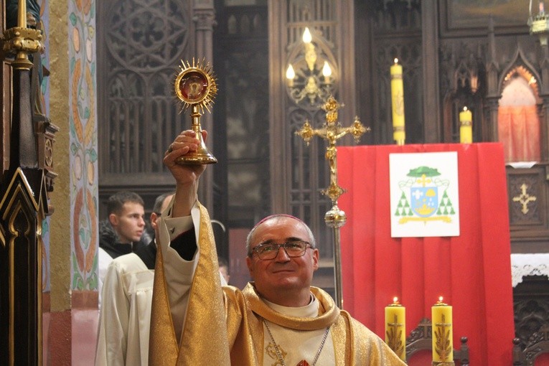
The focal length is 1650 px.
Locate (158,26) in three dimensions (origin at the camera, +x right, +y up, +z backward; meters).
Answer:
(-1.28, 1.72, -18.17)

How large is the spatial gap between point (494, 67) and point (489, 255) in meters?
5.79

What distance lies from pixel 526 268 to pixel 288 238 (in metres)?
10.4

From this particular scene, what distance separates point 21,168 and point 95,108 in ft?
13.6

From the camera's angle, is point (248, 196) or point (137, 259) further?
point (248, 196)

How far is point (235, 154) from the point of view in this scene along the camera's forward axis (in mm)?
20355

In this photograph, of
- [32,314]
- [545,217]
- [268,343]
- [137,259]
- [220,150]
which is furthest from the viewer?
[220,150]

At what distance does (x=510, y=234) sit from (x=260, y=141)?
4.78 m

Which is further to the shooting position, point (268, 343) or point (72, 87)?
point (72, 87)

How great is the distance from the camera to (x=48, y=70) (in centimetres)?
667

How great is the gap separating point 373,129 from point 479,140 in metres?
1.48

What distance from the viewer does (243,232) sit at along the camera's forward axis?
20.2m

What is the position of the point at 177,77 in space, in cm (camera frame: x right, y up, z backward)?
(-26, 28, -442)

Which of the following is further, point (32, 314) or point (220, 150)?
point (220, 150)

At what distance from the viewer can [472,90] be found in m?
18.7

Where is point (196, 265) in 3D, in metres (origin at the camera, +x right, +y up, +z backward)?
(-0.21, -0.23, -4.52)

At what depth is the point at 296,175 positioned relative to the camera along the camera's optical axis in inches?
689

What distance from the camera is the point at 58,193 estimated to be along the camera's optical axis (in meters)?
7.30

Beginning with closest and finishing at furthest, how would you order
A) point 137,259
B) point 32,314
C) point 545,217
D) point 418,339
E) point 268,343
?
point 32,314 → point 268,343 → point 137,259 → point 418,339 → point 545,217

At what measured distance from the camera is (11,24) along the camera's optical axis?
4.87m

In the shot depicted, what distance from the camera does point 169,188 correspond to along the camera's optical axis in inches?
704

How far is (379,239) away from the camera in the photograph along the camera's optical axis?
40.5ft

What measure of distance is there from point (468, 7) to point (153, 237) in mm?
12807
